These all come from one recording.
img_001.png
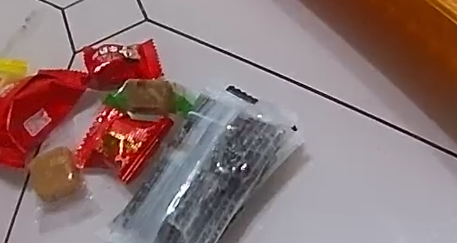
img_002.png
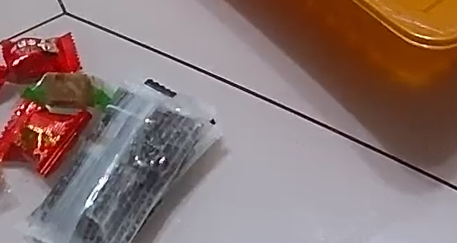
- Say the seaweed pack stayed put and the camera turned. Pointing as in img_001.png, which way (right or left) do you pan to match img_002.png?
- right
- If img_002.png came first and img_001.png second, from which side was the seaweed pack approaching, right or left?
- left
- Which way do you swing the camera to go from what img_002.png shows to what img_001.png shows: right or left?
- left
